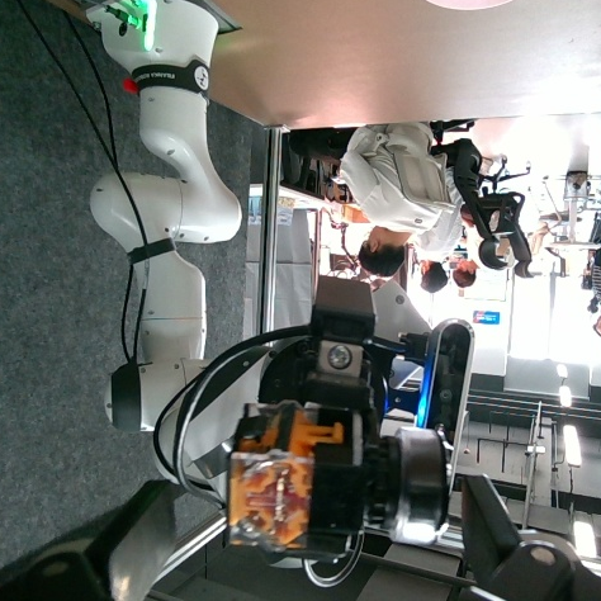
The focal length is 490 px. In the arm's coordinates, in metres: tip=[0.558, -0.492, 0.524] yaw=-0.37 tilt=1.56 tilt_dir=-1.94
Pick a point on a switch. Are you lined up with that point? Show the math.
Switch: at (303, 479)
Going straight down, the gripper lands: above the picture
Error right in the picture ≈ -0.006 m
Error up in the picture ≈ -0.009 m
Picture right, in the arm's axes = (cos(yaw), sin(yaw)) = (cos(-0.37), sin(-0.37)) = (0.932, -0.362)
Picture up, in the arm's axes = (-sin(yaw), cos(yaw)) = (0.362, 0.932)
Move = error right × picture right + error up × picture up = -0.006 × (0.932, -0.362) + (-0.009) × (0.362, 0.932) = (-0.009, -0.006) m
Goal = tip + move = (0.558, -0.492) + (-0.009, -0.006) = (0.549, -0.498) m
Length of the move = √((-0.009)² + (-0.006)²) = 0.011 m
Lined up (within 0.02 m)? 0.011 < 0.02, so yes
